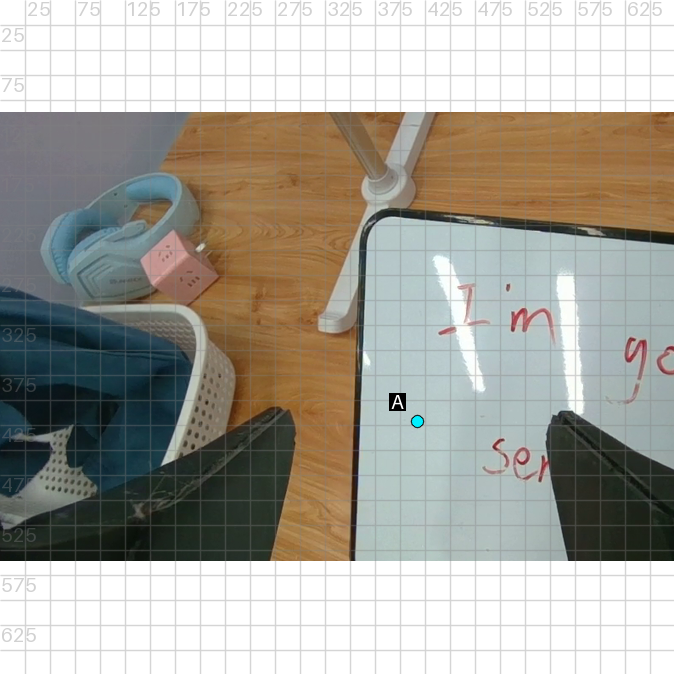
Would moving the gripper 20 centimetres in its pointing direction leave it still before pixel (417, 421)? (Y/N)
N.
